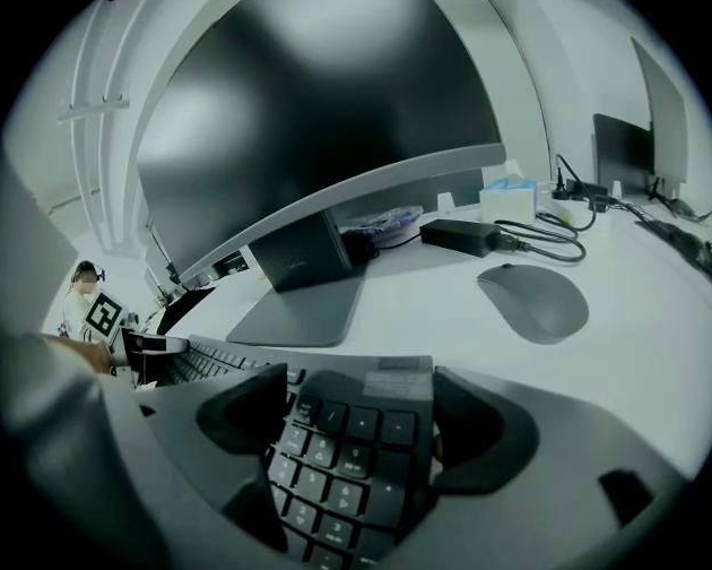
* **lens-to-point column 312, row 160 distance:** 12 cm
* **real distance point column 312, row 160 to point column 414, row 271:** 18 cm
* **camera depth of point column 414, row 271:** 23 cm
